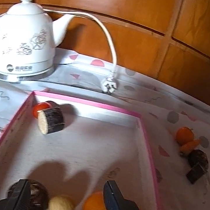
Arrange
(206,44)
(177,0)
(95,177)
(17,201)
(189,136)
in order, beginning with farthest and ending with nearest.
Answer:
1. (206,44)
2. (177,0)
3. (189,136)
4. (95,177)
5. (17,201)

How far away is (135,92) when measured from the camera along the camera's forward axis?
445mm

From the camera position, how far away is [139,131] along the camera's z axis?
278 millimetres

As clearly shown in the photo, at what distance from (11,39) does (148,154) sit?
1.044ft

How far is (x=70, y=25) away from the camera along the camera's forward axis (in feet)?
1.499

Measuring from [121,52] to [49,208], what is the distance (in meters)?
0.437

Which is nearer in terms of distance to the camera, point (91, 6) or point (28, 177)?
point (28, 177)

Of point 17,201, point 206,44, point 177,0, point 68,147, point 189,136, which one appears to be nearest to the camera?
point 17,201

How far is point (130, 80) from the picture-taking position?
0.480 meters

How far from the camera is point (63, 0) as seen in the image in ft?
1.387

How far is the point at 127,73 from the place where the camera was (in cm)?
47.4

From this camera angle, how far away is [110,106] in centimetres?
29.6

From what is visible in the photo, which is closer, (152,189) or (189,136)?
(152,189)

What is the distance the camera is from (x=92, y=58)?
1.514ft

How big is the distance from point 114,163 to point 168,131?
0.540ft

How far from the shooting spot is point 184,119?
383 mm

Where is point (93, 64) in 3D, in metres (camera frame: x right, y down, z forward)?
(-0.027, -0.105, 0.461)

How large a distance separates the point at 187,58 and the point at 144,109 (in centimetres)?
25.0

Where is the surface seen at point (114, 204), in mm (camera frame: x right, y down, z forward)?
(7, 53, 87)

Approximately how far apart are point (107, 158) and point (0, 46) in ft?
0.990

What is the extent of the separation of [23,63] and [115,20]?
26.7 centimetres

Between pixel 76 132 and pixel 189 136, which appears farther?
pixel 189 136

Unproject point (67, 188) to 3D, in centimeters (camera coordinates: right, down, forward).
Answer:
(-3.8, 9.1, 17.7)
